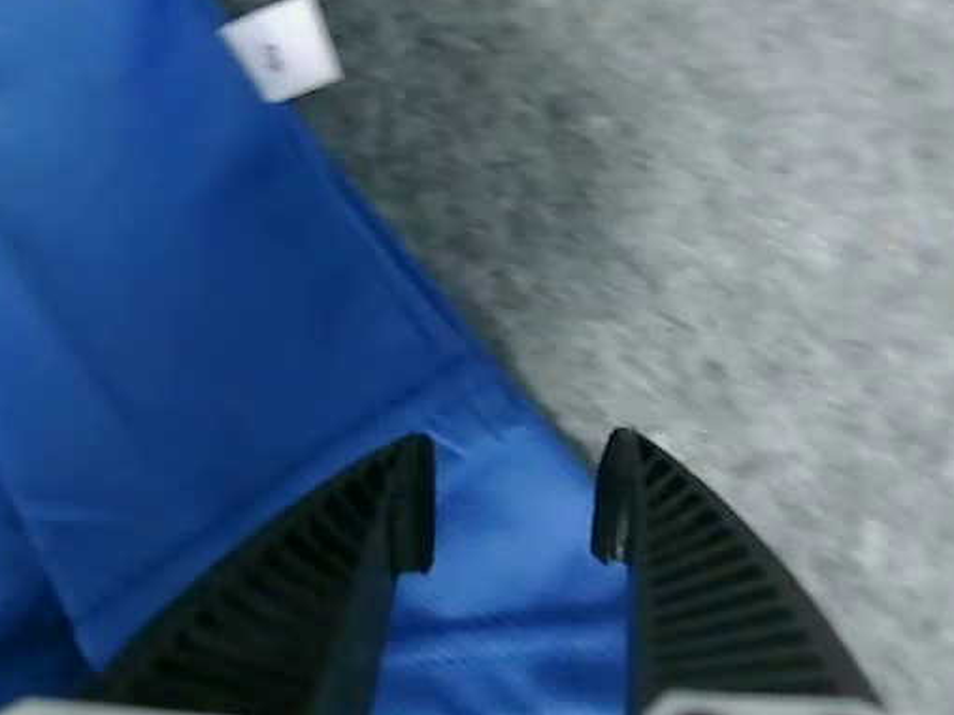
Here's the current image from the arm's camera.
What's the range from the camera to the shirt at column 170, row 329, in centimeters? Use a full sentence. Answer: From where the picture was taken, the shirt at column 170, row 329 is about 15.4 centimeters away.
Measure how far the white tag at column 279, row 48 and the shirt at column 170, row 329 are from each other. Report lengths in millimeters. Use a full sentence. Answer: Between the white tag at column 279, row 48 and the shirt at column 170, row 329, the distance is 56 millimeters.
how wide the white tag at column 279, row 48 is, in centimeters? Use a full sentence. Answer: To fit around the white tag at column 279, row 48, the fingers should spread 1.7 centimeters.
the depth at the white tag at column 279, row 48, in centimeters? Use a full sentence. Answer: Measured from the camera, the white tag at column 279, row 48 is 16.0 centimeters away.
